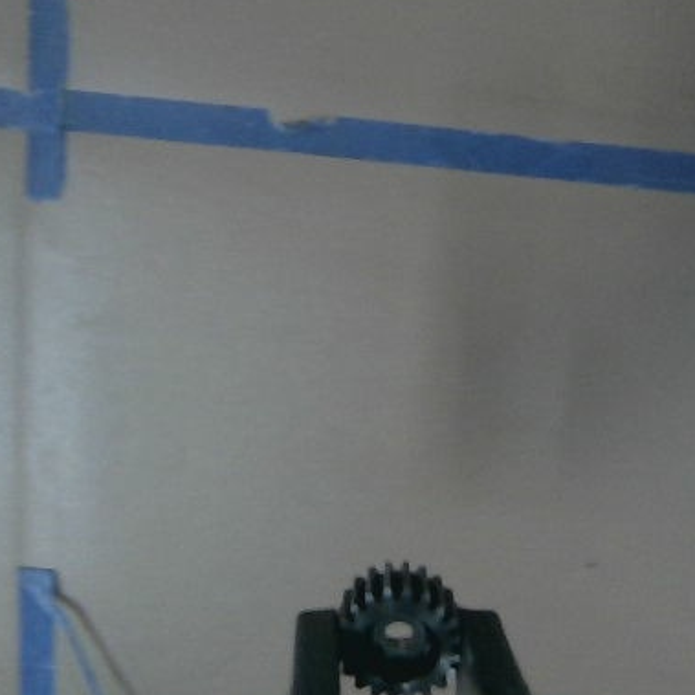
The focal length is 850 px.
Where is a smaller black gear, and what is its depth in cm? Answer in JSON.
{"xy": [397, 615], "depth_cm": 15.7}
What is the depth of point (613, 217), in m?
0.221
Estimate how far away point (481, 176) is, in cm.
21.8
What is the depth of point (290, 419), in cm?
23.0
